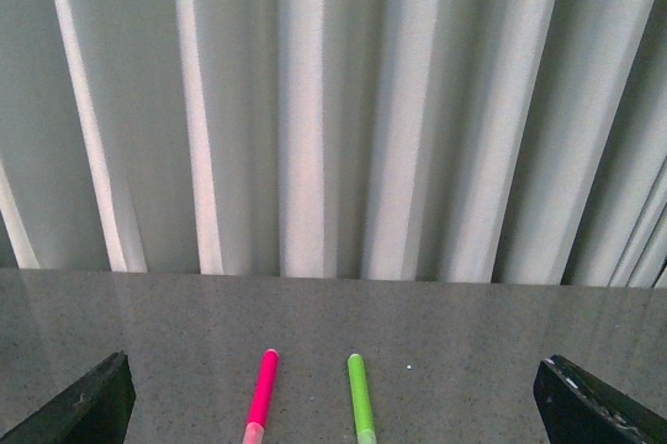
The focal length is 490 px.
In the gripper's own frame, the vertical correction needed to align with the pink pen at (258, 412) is 0.261 metres down.
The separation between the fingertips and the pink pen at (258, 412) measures 0.349 metres.
